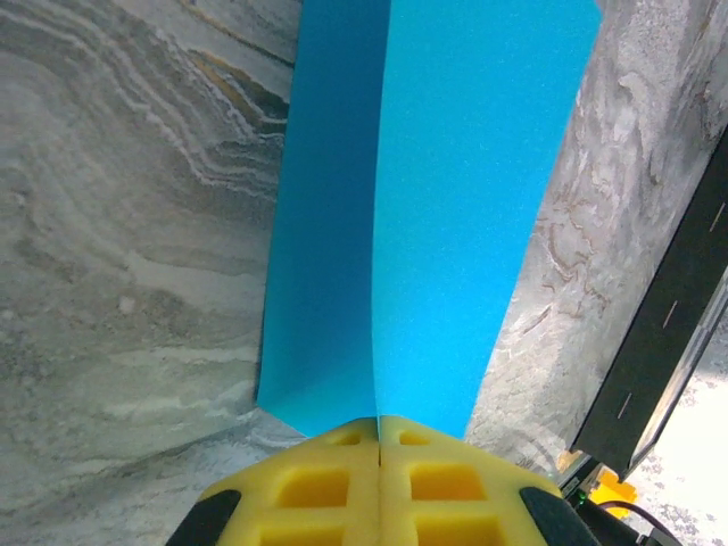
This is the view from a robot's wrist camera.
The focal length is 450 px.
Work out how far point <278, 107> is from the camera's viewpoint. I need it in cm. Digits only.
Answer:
7.6
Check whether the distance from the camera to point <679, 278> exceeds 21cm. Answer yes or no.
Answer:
Yes
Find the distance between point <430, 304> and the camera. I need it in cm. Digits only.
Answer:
12.3
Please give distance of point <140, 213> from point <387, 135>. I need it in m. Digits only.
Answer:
0.047
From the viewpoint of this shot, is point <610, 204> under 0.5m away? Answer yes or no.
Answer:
Yes
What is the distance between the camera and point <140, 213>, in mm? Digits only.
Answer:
67
